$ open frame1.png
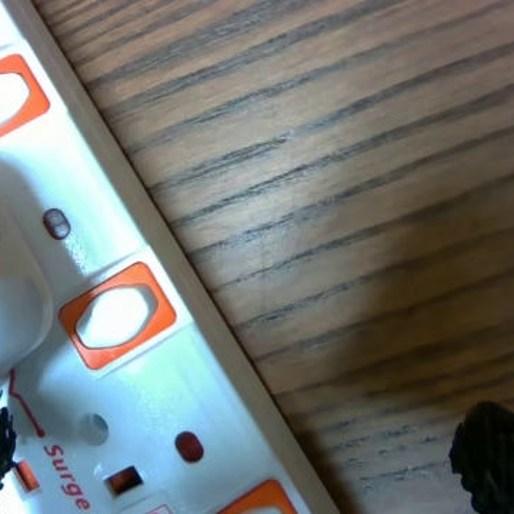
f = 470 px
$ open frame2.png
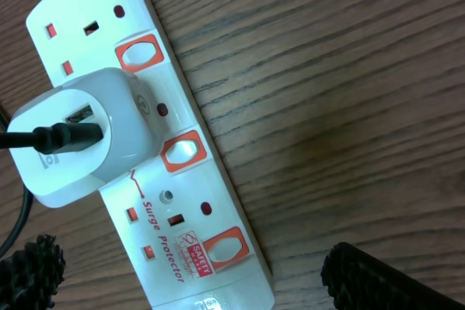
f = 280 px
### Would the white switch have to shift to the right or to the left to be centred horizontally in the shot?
right

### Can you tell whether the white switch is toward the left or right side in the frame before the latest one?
left

